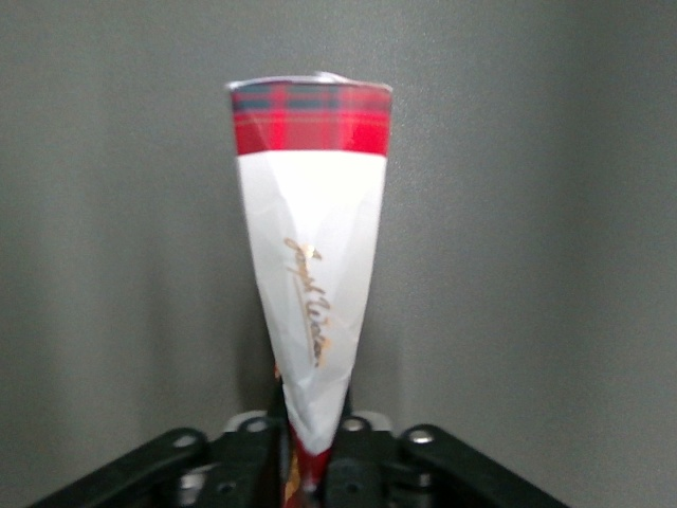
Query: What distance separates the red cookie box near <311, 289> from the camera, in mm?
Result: 113 mm
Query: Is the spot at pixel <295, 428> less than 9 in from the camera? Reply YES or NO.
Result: YES
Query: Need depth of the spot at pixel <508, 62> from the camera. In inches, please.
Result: 8.0 in
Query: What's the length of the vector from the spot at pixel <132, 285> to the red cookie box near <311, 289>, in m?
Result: 0.135 m
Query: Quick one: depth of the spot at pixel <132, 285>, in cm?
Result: 20.7 cm
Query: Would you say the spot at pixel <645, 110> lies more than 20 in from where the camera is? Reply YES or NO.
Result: NO
